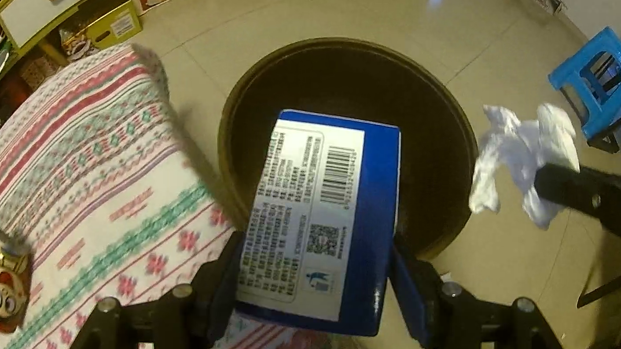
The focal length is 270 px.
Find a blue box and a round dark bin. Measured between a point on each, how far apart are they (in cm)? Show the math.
Blue box: pixel (323, 219), depth ≈ 10.0 cm
Round dark bin: pixel (442, 104), depth ≈ 27.8 cm
Offset in the image plane ≈ 17.0 cm
Depth offset = 27.8 − 10.0 = 17.8 cm
Total distance = √(offset in the image plane² + depth offset²) = √(17.0² + 17.8²) = 24.6 cm
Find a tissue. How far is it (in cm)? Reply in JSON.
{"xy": [521, 157], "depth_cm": 11.3}
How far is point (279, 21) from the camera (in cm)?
73.1
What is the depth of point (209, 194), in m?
0.18
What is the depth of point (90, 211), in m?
0.15
